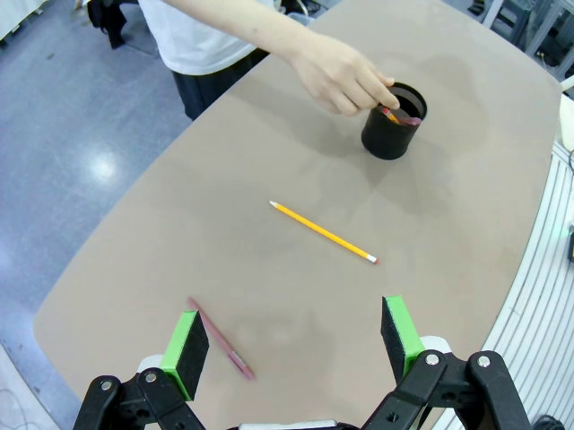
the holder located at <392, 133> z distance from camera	45.3 cm
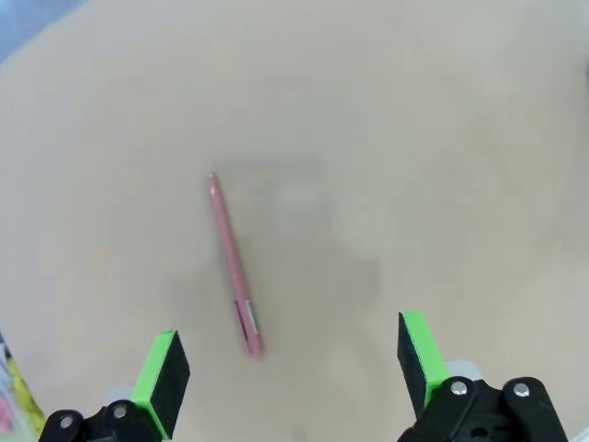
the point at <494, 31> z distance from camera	28.9 cm
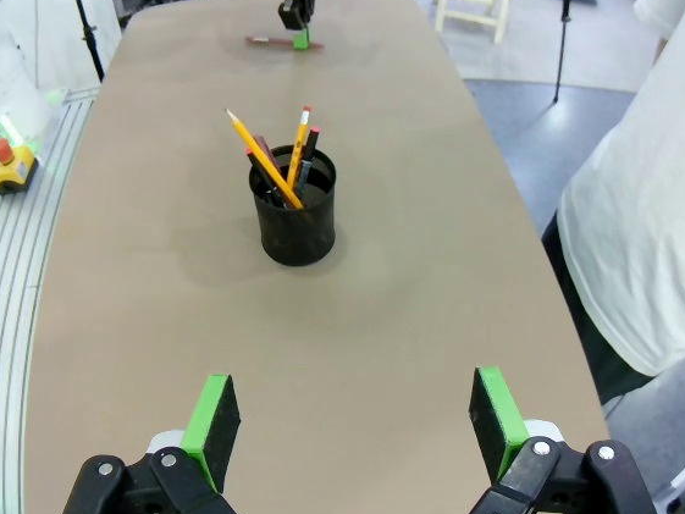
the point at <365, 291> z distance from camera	45.9 cm
